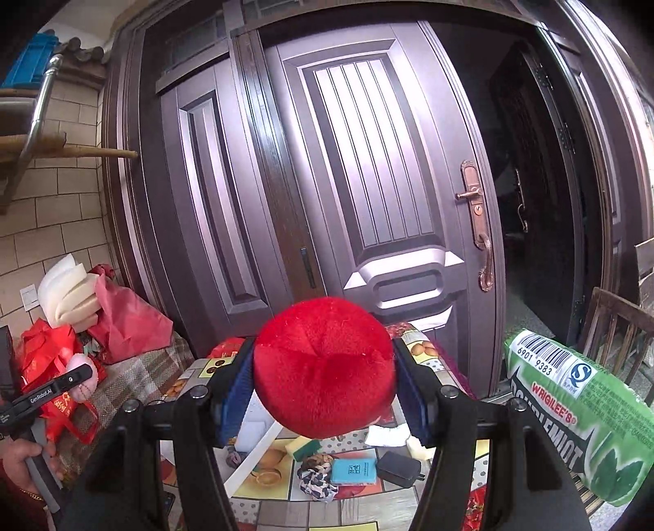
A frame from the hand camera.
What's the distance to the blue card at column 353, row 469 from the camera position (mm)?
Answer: 322
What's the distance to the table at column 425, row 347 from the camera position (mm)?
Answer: 641
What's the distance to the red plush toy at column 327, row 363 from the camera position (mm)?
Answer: 92
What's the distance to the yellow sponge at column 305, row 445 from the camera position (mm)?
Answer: 384
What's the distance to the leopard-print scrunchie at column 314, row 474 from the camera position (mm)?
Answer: 305
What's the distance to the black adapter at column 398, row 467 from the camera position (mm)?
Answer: 297
